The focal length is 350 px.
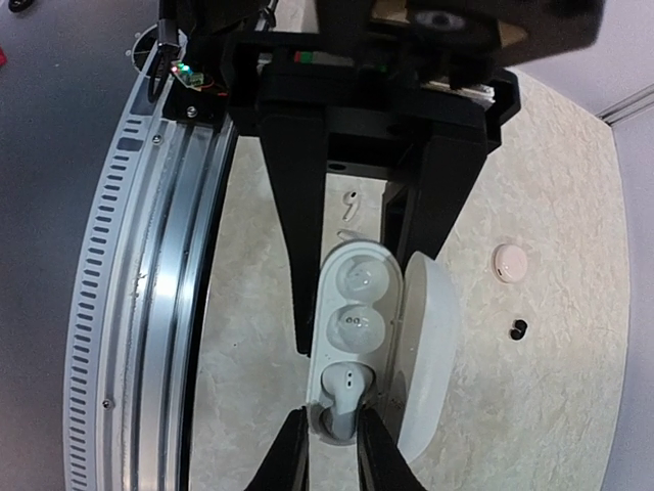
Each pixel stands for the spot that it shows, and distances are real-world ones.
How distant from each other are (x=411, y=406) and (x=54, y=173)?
401mm

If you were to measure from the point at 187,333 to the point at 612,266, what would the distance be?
662 millimetres

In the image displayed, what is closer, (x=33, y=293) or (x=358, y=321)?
(x=358, y=321)

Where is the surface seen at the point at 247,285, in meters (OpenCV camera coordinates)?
(-0.078, 0.040, 0.329)

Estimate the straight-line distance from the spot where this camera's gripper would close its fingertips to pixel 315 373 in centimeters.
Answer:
1.6

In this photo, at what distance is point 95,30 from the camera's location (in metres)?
0.325

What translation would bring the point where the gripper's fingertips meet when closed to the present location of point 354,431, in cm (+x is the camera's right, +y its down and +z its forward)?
(0.6, 0.3, 0.0)

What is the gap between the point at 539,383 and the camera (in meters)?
0.397

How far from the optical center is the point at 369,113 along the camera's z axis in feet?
0.312

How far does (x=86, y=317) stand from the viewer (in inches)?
11.10

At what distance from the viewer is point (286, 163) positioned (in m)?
0.099

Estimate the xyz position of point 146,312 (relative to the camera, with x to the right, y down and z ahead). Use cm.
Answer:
(-17.5, 6.6, 30.0)

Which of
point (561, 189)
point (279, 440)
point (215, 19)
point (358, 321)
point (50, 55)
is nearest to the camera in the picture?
point (279, 440)

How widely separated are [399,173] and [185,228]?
0.837 feet

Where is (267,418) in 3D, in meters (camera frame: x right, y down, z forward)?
(-0.060, 0.172, 0.311)

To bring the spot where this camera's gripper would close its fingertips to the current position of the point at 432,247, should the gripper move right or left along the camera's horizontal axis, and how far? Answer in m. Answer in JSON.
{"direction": "right", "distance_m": 0.031}

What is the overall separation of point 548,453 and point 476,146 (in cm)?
53.3

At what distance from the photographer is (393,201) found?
132 mm

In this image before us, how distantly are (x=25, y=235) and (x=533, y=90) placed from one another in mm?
757

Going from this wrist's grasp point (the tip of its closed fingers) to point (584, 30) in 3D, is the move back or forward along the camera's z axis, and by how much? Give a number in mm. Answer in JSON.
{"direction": "back", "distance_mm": 64}

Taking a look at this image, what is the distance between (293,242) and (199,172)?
27.0cm

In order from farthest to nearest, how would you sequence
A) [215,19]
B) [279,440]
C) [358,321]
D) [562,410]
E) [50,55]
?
[562,410], [50,55], [215,19], [358,321], [279,440]

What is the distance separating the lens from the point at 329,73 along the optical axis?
0.094 meters

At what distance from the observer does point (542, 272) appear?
1.393ft

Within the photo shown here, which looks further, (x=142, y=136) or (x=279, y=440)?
(x=142, y=136)

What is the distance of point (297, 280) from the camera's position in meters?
0.109

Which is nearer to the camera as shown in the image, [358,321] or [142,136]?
[358,321]
